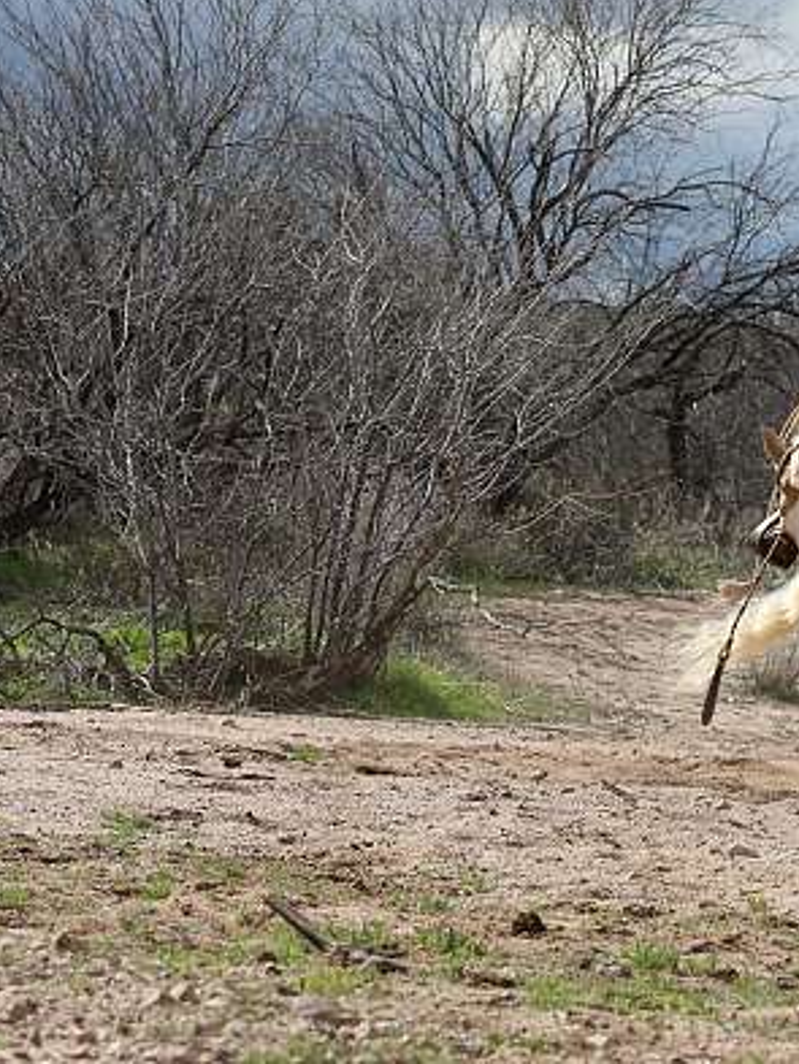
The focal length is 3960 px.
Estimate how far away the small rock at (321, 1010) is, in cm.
814.6
